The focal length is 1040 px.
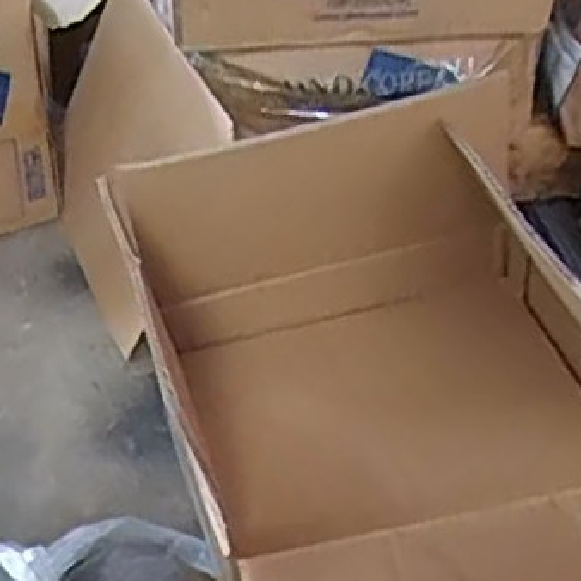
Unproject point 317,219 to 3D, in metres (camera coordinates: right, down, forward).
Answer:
(0.022, -0.061, 0.902)

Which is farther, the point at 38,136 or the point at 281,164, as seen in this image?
the point at 38,136

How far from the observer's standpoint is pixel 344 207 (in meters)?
0.890

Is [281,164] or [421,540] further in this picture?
[281,164]

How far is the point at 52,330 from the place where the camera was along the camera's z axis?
3.381 feet

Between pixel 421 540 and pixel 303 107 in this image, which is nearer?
pixel 421 540

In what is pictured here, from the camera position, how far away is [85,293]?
106.9 centimetres

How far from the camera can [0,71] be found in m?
0.984

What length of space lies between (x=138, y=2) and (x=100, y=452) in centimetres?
45.1

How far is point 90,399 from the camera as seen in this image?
96.2 cm

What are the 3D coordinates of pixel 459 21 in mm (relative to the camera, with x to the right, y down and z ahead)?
(144, -230, 922)

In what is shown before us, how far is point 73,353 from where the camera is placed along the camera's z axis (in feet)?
3.308

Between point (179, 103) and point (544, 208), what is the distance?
0.426 m

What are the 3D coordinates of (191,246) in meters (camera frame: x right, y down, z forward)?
(-0.087, -0.038, 0.913)

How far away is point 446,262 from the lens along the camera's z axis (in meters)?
0.920

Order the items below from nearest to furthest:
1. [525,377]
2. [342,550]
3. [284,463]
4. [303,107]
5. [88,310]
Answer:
[342,550] → [284,463] → [525,377] → [303,107] → [88,310]

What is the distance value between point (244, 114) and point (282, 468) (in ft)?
1.157

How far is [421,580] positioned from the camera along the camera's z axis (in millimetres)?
642

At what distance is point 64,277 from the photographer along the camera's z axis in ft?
3.565

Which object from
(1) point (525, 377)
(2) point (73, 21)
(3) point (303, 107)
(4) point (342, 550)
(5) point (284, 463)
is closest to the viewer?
(4) point (342, 550)

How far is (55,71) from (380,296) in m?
0.589

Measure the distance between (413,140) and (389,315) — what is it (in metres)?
0.161

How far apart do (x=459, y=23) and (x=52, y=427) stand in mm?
506
